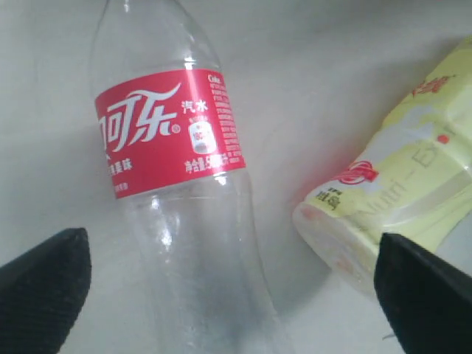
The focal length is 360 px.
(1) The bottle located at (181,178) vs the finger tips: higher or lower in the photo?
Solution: higher
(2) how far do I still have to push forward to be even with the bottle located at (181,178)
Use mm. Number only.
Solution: 35
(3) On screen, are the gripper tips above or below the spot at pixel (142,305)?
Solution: above
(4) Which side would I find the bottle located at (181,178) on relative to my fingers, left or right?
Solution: left
